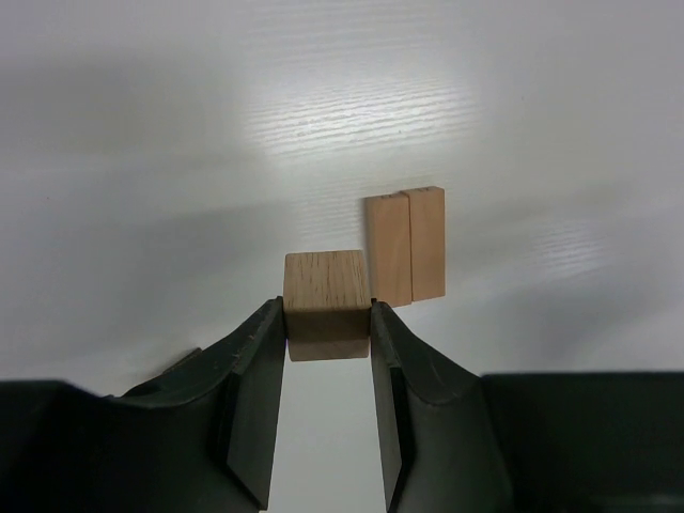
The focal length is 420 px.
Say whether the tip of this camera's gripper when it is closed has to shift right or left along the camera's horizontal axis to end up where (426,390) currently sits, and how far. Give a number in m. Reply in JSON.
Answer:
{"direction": "right", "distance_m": 0.020}

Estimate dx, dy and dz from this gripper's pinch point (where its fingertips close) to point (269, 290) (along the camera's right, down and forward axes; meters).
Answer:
(-0.042, 0.003, 0.122)

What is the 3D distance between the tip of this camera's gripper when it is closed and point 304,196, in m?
0.124

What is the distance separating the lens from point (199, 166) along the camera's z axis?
0.779ft

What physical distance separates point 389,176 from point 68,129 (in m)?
0.181

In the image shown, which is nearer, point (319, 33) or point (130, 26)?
point (130, 26)

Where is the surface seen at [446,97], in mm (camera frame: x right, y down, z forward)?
(63, -100, 263)

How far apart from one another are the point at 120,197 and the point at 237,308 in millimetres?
95

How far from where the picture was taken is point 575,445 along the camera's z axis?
0.030 m

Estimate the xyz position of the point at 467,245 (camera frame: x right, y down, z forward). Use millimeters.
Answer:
(87, -8, 299)

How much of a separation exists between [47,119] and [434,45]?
0.218 metres

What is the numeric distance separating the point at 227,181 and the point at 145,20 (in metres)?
0.089

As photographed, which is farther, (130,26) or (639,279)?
(639,279)

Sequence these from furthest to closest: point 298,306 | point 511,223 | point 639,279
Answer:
1. point 639,279
2. point 511,223
3. point 298,306

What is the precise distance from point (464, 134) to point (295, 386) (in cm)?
20.8

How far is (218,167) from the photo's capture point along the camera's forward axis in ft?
0.789

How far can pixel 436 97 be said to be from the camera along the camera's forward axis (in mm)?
261

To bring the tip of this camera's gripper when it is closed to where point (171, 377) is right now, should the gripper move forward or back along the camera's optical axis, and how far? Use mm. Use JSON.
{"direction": "back", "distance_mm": 69}

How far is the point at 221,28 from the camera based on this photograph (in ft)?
0.722

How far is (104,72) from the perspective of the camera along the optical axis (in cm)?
21.2

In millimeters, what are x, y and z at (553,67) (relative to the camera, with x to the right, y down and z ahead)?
(137, -126, 275)

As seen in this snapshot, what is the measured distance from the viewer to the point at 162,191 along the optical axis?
0.237 meters

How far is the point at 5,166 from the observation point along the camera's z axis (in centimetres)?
21.4

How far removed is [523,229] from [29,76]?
0.312 meters

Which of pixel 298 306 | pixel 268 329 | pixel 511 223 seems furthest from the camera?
pixel 511 223

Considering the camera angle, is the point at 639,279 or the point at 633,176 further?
the point at 639,279

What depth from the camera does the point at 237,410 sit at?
0.267 feet
